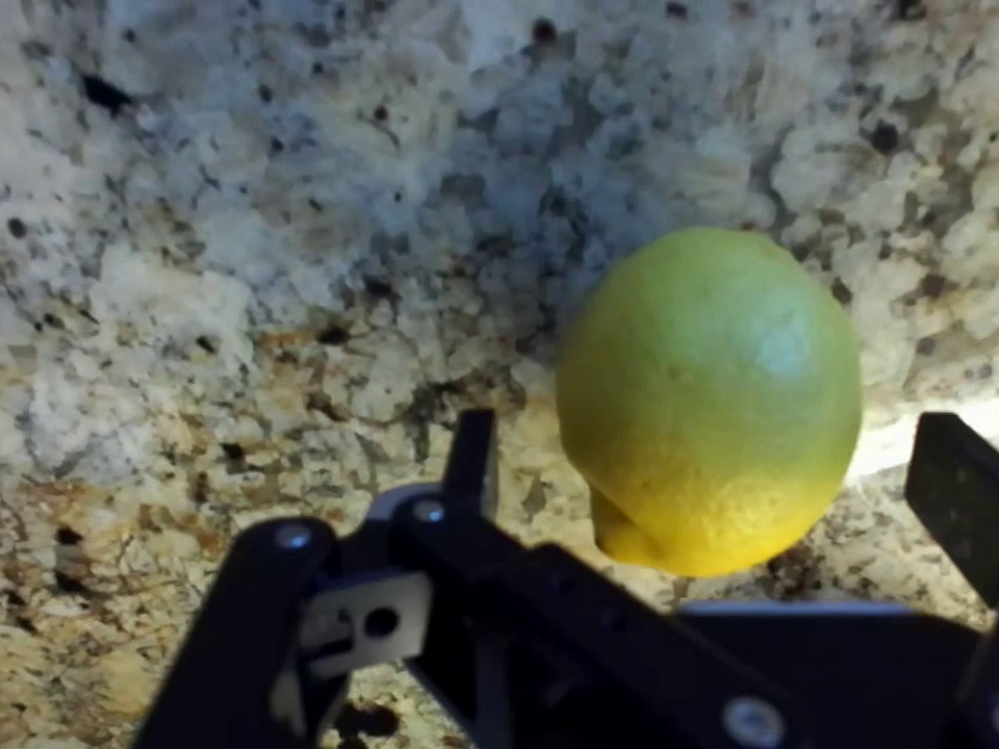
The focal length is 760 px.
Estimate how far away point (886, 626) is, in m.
0.094
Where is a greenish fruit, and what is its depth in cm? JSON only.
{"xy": [711, 389], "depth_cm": 13.0}
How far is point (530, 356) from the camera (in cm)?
18.9
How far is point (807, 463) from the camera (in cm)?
13.5
